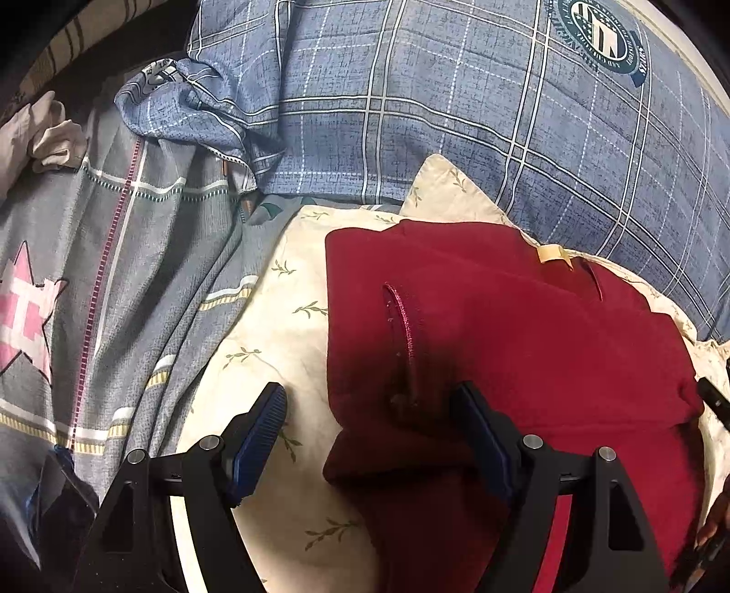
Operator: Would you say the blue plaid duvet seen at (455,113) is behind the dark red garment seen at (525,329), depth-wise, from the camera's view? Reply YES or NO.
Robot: YES
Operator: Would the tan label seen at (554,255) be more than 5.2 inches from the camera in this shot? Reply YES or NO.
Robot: YES
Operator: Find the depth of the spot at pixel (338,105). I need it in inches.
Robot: 8.8 inches
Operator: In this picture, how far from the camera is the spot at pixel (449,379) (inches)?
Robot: 4.2 inches
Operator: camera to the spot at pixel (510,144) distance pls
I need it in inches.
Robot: 8.3 inches
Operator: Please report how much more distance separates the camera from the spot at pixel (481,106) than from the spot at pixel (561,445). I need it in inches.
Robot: 3.9 inches
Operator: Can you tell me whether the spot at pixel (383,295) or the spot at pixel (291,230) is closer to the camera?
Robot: The spot at pixel (383,295)
